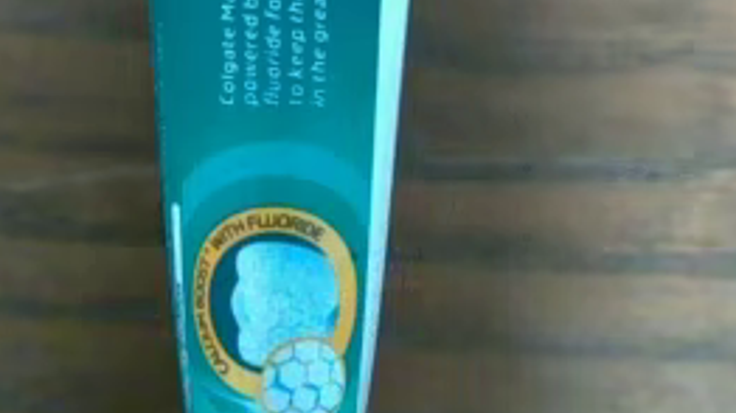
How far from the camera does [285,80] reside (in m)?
0.07

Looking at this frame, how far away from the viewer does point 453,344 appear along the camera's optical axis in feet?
0.34

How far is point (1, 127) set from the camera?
0.302 ft

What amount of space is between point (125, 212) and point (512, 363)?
1.80 inches

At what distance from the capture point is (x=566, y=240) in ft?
0.34

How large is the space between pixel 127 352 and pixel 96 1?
0.123 ft

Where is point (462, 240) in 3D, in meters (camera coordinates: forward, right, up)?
(0.102, 0.010, -0.004)

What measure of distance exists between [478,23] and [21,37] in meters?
0.05

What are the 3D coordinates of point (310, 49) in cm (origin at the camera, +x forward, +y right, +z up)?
(6.9, -0.5, 1.2)

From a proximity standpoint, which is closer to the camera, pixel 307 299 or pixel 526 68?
pixel 307 299

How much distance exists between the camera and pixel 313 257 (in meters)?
0.07

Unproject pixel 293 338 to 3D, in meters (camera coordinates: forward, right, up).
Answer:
(0.072, -0.006, -0.010)

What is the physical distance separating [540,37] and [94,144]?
50 mm

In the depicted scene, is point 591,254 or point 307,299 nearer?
point 307,299

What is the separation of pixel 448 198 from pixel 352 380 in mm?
33

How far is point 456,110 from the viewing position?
0.10 metres

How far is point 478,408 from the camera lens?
0.10 metres

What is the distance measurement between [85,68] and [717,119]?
2.75 inches

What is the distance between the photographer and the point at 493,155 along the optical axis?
10.2 centimetres

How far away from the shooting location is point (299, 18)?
0.226ft

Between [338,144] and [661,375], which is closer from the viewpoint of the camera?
[338,144]
